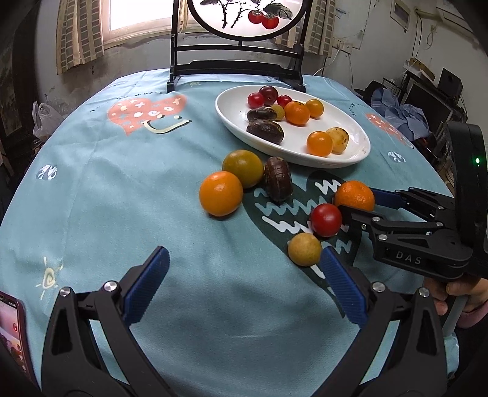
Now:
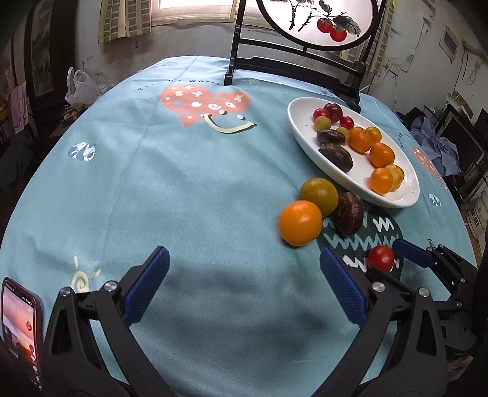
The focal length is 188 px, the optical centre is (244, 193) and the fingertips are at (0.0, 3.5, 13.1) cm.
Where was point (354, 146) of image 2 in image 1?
[291, 120]
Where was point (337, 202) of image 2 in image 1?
[261, 169]
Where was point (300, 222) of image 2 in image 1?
[216, 191]
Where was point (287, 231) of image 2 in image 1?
[206, 202]
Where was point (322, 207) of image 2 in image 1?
[241, 175]
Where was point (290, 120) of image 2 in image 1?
[216, 108]
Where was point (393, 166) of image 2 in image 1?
[333, 128]
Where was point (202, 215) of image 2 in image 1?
[136, 203]
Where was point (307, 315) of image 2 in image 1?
[240, 284]
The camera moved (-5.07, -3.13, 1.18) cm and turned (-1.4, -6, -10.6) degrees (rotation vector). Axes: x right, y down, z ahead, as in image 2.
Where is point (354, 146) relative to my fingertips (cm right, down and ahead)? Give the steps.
Same point in image 1: (291, 120)
Lens distortion: too large to triangulate
Depth ~ 25.9 cm
Right of the camera ~ 17.9 cm
Down from the camera ~ -7.7 cm
From the fingertips = (right, down, depth) - fingertips = (17.9, -7.7, 25.9) - (0.0, 3.5, 13.1) = (17.9, -11.2, 12.8) cm
Would closing now pinch that exact spot? no
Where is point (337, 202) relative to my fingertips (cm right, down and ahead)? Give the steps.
Same point in image 1: (261, 169)
Lens distortion: too large to triangulate
Depth ~ 16.6 cm
Right of the camera ~ 9.0 cm
Down from the camera ~ 0.8 cm
From the fingertips = (right, down, depth) - fingertips = (9.0, 0.8, 16.6) - (0.0, 3.5, 13.1) = (9.0, -2.7, 3.5) cm
Would closing now pinch that exact spot? no
